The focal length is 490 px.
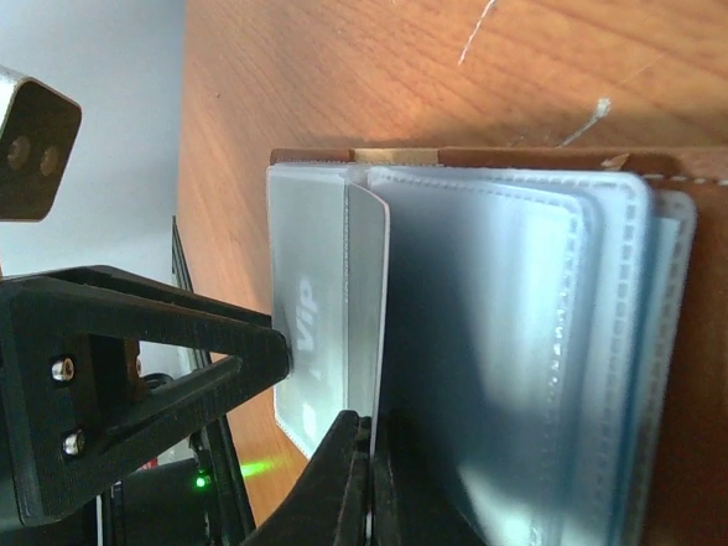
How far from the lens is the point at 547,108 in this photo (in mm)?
73

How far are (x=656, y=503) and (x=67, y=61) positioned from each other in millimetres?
506

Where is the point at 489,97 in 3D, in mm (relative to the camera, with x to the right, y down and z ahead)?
(22, -31, 84)

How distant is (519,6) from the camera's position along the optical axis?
76mm

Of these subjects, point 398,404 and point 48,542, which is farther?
point 48,542

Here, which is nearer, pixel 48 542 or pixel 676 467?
pixel 676 467

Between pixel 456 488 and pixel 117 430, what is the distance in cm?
11.4

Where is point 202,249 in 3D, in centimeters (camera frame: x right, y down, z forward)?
(-11.7, -1.7, 35.3)

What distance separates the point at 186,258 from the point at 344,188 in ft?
1.168

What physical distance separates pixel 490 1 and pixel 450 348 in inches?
2.35

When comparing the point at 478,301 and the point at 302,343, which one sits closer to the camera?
the point at 478,301

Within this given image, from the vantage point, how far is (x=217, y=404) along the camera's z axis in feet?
0.491

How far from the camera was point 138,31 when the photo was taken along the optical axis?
42.0cm

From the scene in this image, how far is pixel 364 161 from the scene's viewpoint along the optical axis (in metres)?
0.125

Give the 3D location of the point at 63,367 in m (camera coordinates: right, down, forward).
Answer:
(-0.080, 0.025, 0.130)

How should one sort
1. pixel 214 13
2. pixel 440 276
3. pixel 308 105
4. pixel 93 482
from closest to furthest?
1. pixel 440 276
2. pixel 93 482
3. pixel 308 105
4. pixel 214 13

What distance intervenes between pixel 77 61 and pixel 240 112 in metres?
0.284

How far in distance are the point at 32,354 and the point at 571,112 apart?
0.137 metres

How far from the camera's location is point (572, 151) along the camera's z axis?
6.9cm

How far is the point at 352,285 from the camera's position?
114mm

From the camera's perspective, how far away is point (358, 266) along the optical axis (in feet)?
0.353

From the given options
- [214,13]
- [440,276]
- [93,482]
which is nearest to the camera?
[440,276]

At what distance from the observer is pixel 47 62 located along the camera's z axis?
1.342 feet
